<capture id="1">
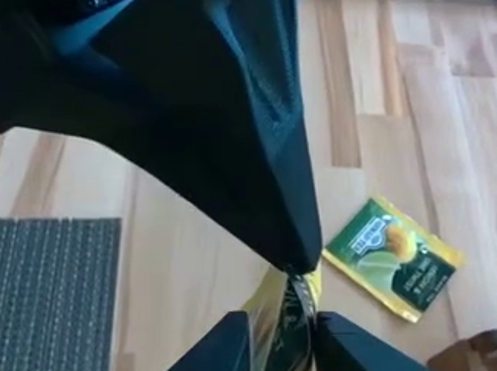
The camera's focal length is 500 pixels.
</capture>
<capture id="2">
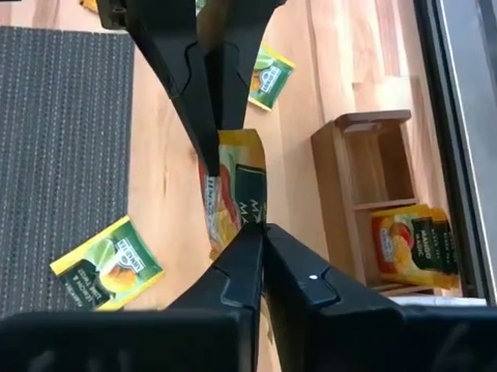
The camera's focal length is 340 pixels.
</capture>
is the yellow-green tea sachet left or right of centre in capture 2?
left

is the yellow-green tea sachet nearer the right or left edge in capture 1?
right

